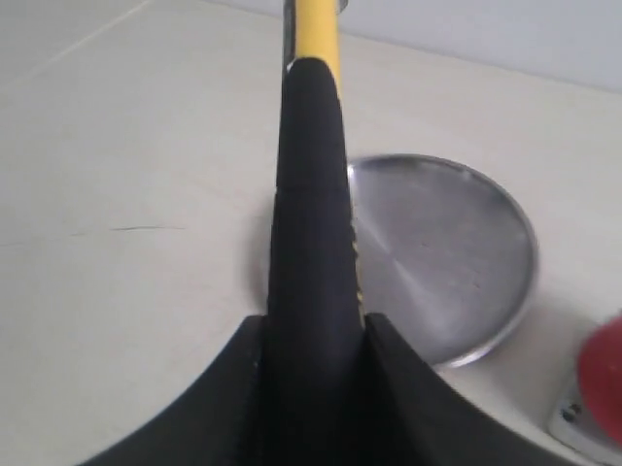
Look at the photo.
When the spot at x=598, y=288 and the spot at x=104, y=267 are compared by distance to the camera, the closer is the spot at x=598, y=288.
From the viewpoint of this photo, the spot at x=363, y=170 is 43.1 cm away.
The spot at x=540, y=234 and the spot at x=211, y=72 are 42.7 cm apart.
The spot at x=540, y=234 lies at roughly 37.8 cm from the camera.
